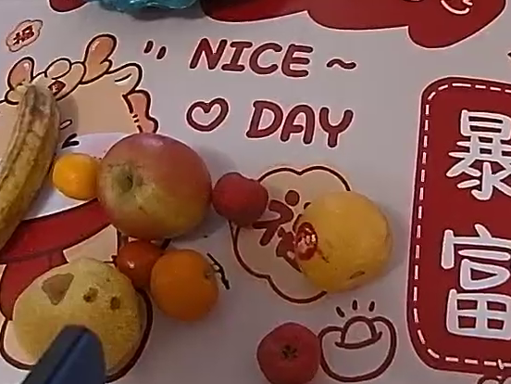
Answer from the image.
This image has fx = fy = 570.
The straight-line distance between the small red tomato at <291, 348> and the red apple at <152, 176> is 121 millimetres.
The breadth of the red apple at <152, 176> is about 68 millimetres.
